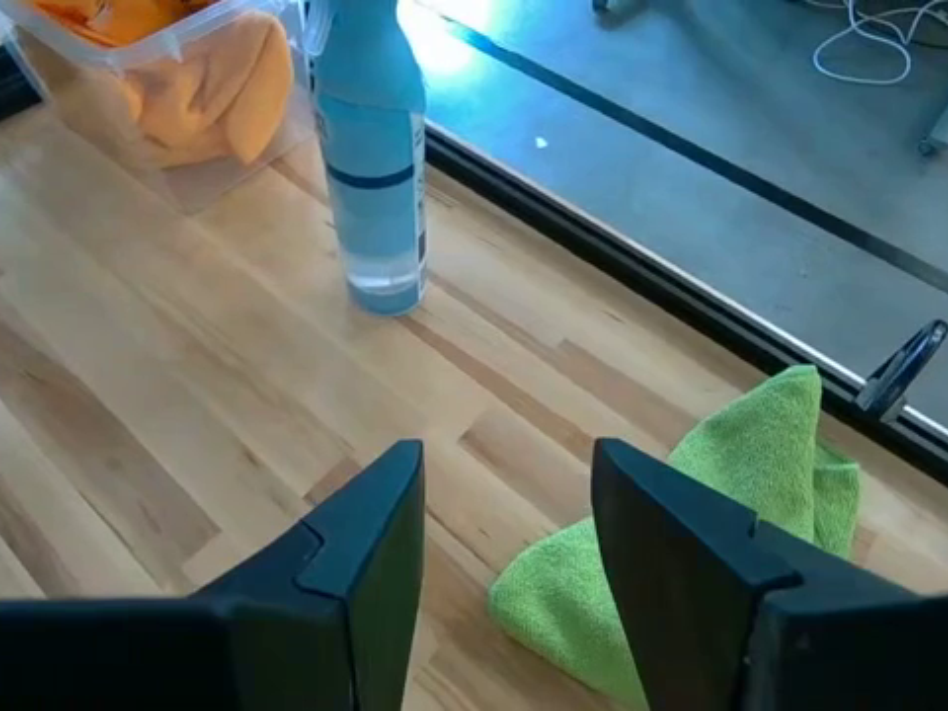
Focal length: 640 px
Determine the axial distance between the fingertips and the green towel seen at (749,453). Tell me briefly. Around 23.5 cm forward.
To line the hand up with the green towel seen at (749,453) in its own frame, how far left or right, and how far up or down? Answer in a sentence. Move 16.0 cm to the right and 12.8 cm down.
